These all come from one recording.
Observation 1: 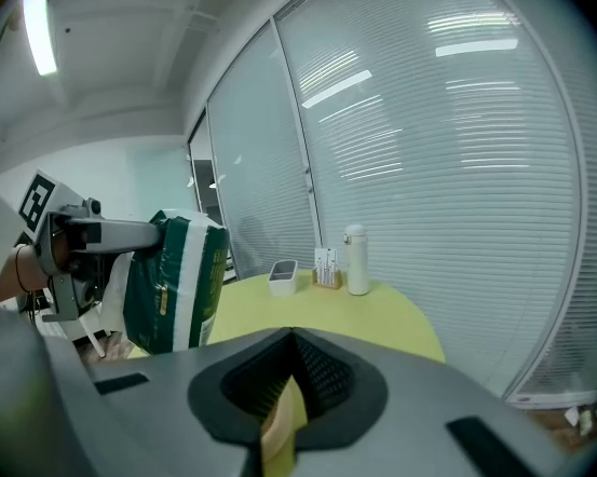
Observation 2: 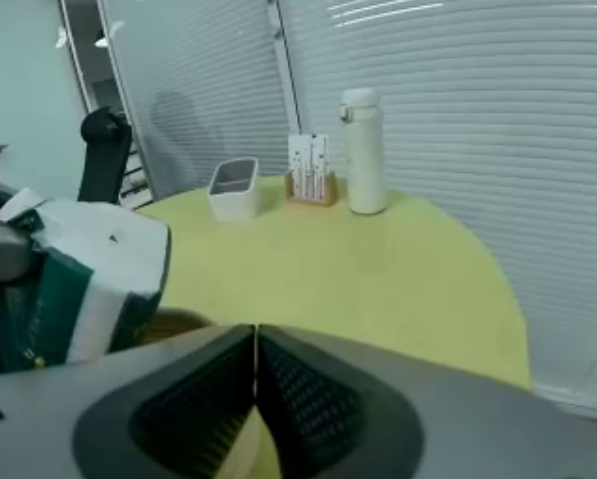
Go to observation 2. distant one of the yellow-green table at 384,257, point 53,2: Point 53,2.
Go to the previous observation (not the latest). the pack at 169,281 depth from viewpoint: 12 centimeters.
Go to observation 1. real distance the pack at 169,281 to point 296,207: 74 centimeters.
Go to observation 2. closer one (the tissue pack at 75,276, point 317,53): The tissue pack at 75,276.
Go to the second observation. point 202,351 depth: 9 centimeters.
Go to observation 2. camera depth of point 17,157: 111 centimeters.
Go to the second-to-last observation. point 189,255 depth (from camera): 12 centimeters.
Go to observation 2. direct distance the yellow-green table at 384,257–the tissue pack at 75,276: 35 centimeters.
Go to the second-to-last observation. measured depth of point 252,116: 86 centimeters.
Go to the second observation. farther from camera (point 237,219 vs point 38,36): Point 38,36.
